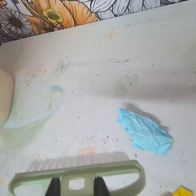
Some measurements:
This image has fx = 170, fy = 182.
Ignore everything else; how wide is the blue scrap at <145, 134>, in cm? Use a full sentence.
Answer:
Measured across, the blue scrap at <145, 134> comes to 5.0 centimetres.
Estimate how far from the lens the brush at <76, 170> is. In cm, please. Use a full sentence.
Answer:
Measured from the camera, the brush at <76, 170> is 9.9 centimetres away.
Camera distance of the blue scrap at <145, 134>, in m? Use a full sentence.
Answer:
In camera coordinates, the blue scrap at <145, 134> has a depth of 0.271 metres.
